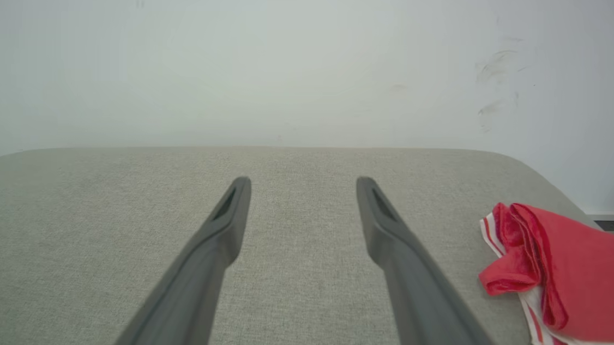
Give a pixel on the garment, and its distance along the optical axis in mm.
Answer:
(569,286), 205 mm

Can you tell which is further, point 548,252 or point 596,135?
point 596,135

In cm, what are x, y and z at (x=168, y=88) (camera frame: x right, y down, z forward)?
(-33.1, -20.2, 62.1)

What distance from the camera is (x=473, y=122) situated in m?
0.598

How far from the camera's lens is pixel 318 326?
0.711 ft

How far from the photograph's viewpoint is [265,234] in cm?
29.8

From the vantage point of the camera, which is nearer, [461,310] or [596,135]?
[461,310]

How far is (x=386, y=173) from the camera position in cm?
40.5

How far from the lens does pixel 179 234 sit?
30.0 centimetres

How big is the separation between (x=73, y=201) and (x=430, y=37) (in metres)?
0.671

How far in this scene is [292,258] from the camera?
0.271 meters

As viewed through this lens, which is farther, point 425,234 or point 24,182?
point 24,182

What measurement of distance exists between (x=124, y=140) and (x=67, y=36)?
271mm

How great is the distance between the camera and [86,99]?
0.656 meters

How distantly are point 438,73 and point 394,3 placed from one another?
0.167 metres

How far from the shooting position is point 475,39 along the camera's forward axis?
51.4 cm

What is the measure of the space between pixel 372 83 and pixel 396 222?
54.9cm

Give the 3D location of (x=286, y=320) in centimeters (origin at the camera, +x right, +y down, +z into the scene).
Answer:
(-1.8, 12.4, 22.1)
